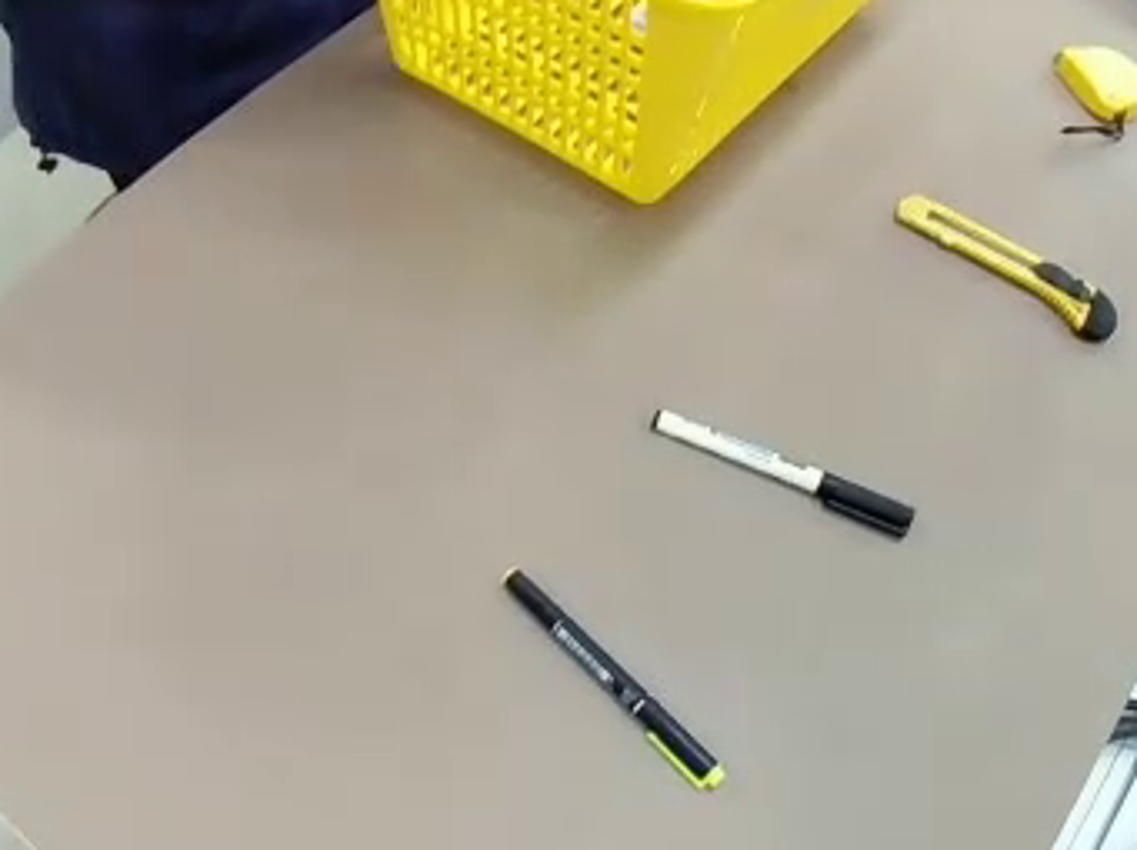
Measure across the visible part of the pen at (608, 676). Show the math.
True size ≈ 13.3 cm
Edge pixels: (507, 575), (717, 785)
Size in the image = √((717 − 507)² + (785 − 575)²) = 297 px
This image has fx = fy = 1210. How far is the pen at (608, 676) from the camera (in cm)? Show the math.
Distance from the camera = focal length × true size ÷ size in the image = 1210 × 13.3 ÷ 297 = 54.2 cm
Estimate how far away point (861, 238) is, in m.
0.667
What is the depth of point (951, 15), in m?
0.774
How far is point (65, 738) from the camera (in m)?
0.485
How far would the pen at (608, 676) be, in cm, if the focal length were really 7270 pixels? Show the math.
Distance from the camera = focal length × true size ÷ size in the image = 7270 × 13.3 ÷ 297 = 325.6 cm
